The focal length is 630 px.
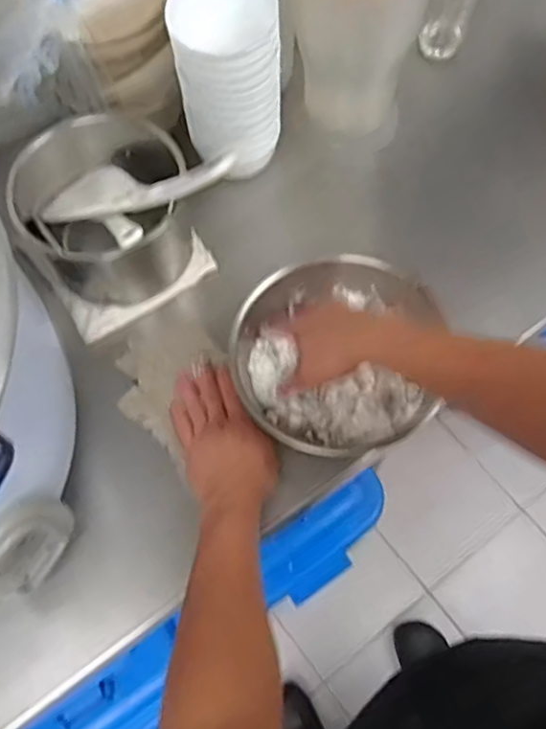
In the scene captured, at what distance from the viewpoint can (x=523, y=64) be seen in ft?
3.87

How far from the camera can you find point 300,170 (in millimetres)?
833

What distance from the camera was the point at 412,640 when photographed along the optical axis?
133.0cm

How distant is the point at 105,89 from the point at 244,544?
480 mm

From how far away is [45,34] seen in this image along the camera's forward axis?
0.63 metres

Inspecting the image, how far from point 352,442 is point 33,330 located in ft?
1.04

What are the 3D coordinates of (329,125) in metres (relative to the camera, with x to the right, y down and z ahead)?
(0.070, -0.291, 0.790)

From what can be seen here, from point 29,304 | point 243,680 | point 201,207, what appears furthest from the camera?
point 201,207

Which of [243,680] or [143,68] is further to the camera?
[143,68]

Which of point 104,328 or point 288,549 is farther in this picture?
point 288,549

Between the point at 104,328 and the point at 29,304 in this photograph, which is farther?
the point at 104,328

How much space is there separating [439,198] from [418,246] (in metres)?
0.12

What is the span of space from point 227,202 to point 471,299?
86.4 centimetres

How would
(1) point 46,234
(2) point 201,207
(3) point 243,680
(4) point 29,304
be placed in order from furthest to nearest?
(2) point 201,207, (1) point 46,234, (4) point 29,304, (3) point 243,680

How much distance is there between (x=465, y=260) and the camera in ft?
4.85

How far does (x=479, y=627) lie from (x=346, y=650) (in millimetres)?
296

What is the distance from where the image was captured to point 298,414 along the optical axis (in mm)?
602

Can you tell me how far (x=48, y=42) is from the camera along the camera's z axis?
632 millimetres

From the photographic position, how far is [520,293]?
1.44 meters

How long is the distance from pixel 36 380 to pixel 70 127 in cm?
25.2

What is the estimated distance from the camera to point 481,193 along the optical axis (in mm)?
1387

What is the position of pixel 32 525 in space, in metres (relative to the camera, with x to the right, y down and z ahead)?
(-0.189, 0.129, 0.497)

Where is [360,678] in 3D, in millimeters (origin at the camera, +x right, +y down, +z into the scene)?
(188, 671, 1305)
